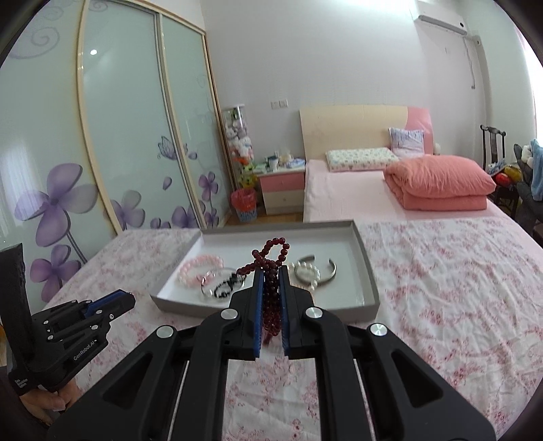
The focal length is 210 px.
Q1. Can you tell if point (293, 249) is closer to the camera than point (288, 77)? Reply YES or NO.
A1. YES.

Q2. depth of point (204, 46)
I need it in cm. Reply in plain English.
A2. Roughly 165.5 centimeters from the viewpoint.

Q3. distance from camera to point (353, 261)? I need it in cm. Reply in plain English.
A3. About 32.3 centimeters from the camera.

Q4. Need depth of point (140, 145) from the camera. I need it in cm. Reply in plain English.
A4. It's 108.9 centimeters away.

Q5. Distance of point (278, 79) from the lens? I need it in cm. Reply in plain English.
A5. Maybe 183.0 centimeters.

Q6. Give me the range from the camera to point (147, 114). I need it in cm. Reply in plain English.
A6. Roughly 111.6 centimeters from the viewpoint.

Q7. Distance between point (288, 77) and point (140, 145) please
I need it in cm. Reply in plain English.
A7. Somewhere around 159.6 centimeters.

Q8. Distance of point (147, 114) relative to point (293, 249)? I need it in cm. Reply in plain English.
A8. roughly 138.9 centimeters

